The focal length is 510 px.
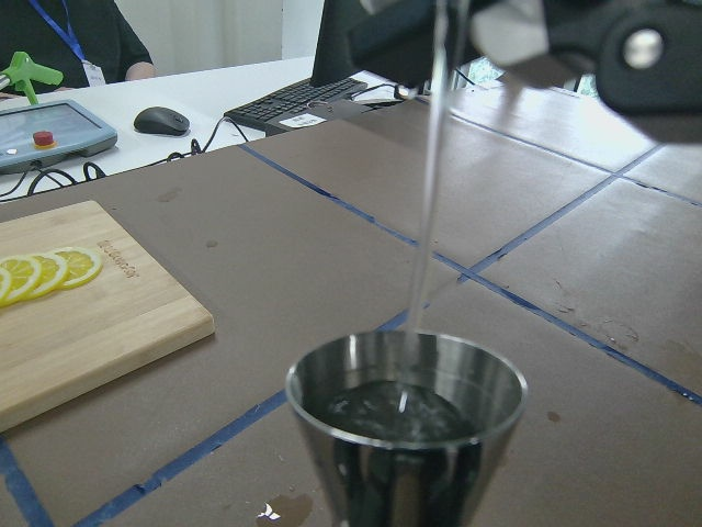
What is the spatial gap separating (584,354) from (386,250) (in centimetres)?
21.1

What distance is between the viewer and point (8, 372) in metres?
0.339

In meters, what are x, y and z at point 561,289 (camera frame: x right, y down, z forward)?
(0.206, 0.023, 0.503)

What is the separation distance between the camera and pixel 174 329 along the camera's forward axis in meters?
0.386

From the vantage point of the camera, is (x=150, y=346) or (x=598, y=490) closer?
(x=598, y=490)

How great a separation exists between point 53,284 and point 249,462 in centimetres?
22.3

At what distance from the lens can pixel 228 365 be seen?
0.384 m

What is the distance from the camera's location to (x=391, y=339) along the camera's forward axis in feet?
0.431

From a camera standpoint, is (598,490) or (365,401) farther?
(598,490)

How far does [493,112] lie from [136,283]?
0.767 metres

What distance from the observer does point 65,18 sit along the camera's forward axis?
138.2 centimetres

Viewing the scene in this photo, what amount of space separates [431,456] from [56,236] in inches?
19.03

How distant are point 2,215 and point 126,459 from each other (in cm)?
34.3

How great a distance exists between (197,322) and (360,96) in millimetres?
1011

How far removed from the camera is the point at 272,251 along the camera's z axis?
0.515 metres

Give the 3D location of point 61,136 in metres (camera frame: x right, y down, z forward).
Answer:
(-0.501, -0.224, 0.880)

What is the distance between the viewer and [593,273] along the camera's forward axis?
53.1cm

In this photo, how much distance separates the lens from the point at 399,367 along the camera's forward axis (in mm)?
134

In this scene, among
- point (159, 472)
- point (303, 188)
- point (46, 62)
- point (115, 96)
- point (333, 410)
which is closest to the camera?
point (333, 410)

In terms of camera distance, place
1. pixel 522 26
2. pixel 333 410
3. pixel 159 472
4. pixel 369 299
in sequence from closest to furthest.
pixel 522 26 < pixel 333 410 < pixel 159 472 < pixel 369 299

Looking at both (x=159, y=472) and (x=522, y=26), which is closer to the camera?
(x=522, y=26)

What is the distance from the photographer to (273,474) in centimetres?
31.3

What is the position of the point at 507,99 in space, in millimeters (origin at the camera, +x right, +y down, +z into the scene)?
(320, -343, 1048)
